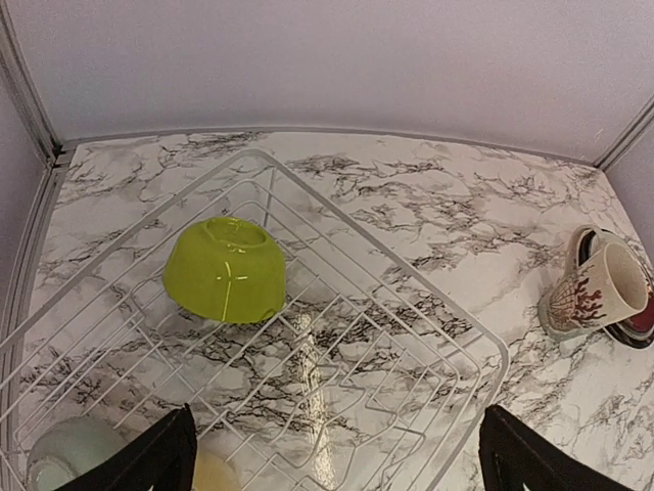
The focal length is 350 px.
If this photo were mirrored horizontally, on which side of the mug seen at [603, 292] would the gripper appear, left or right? right
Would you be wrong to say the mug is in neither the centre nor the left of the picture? no
